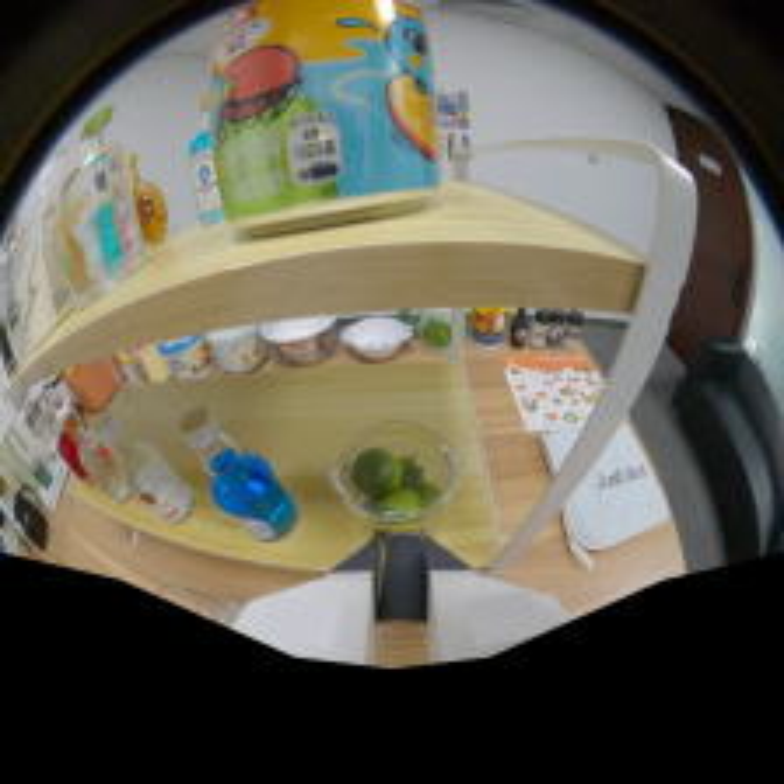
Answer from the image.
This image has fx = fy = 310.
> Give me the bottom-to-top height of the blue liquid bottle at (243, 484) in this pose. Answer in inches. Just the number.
3.9
